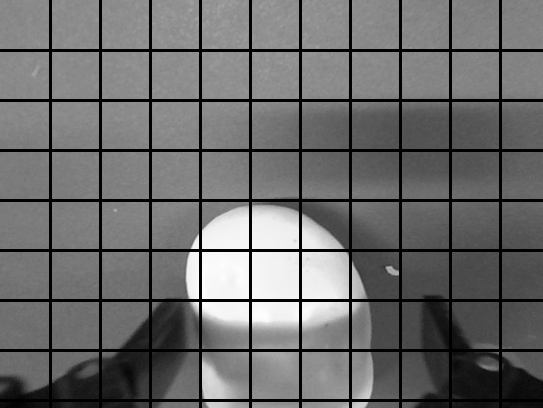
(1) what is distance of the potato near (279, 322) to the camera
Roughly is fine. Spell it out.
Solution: Thirteen centimetres
